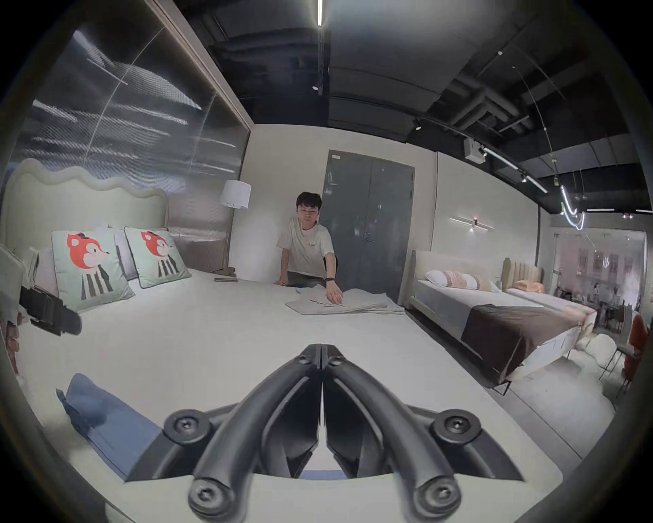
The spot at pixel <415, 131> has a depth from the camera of 2.69 meters.
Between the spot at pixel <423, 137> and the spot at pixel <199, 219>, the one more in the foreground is the spot at pixel <199, 219>.
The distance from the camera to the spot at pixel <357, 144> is 2.70 meters.
